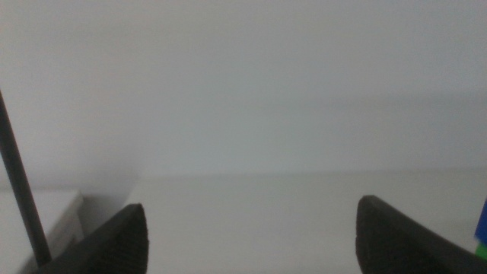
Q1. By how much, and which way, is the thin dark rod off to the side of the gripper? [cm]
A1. left: 30.5

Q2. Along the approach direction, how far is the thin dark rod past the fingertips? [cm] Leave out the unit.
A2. 31.1

